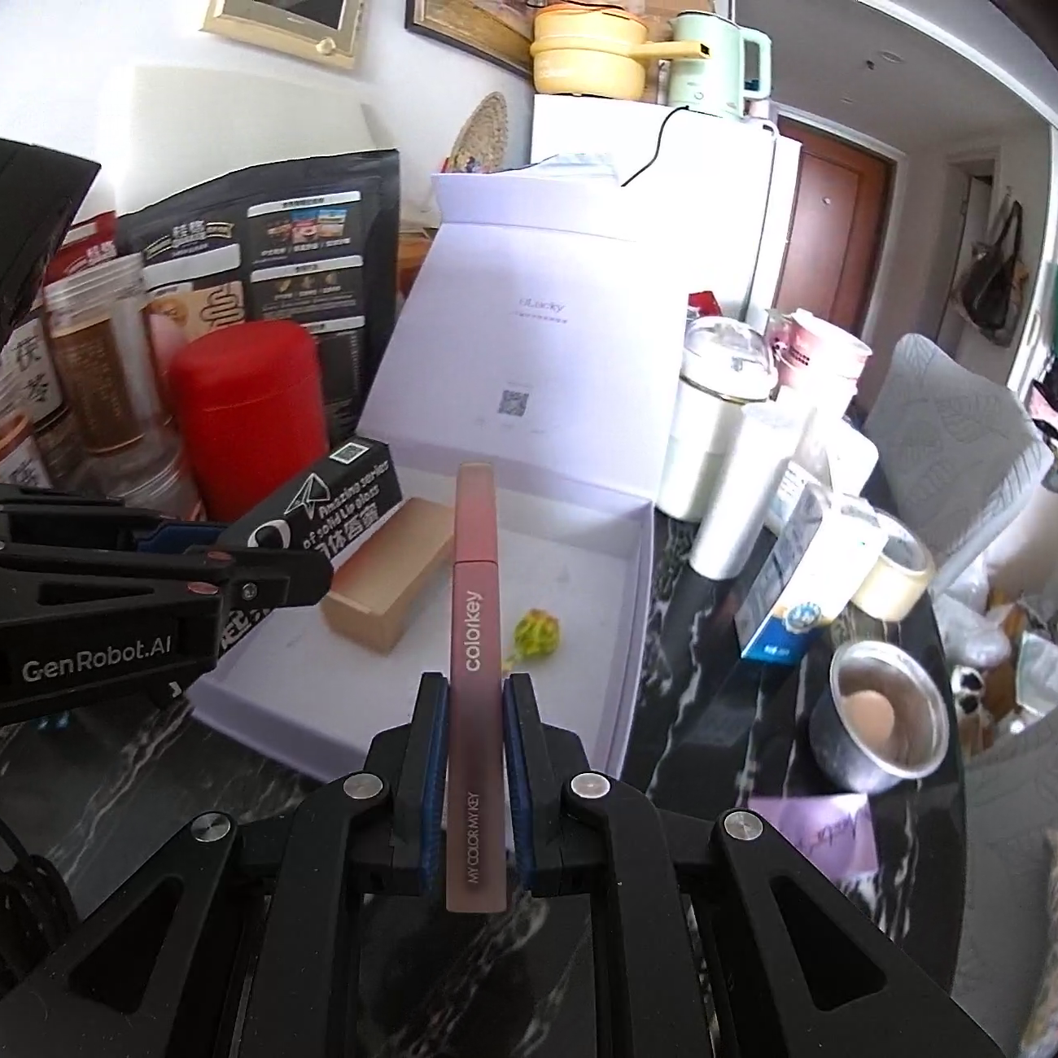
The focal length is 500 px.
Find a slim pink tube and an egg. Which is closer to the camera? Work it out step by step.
Slim pink tube: pixel (474, 586), depth ≈ 13.6 cm
Egg: pixel (880, 716), depth ≈ 21.6 cm
Compare the depths: 13.6 < 21.6
Answer: slim pink tube
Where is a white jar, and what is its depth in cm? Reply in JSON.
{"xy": [706, 439], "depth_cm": 33.6}
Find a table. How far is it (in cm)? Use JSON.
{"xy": [714, 651], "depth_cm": 30.1}
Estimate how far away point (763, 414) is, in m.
0.281
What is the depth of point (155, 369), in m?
0.226
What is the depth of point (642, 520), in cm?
33.0
